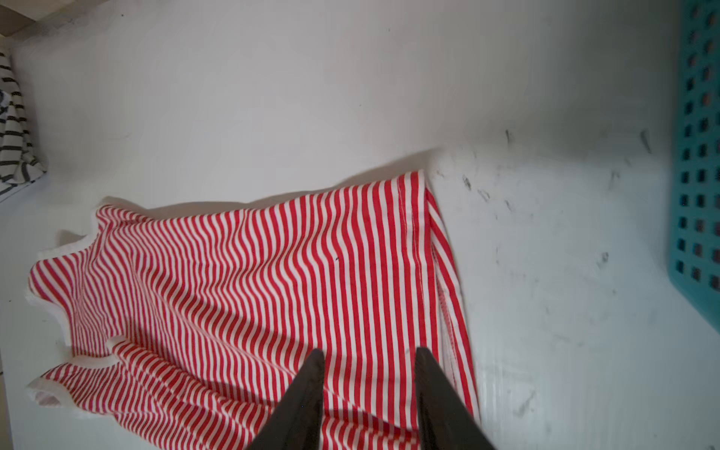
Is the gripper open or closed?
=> It is open.
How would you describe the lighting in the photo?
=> The lighting is rather dim and uneven, with the edges of the photo appearing darker.
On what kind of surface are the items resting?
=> A plain, light-coloured flat surface
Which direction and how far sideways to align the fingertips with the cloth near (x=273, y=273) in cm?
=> Left 8.5 centimetres
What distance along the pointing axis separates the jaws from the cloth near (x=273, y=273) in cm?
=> 12.5 centimetres
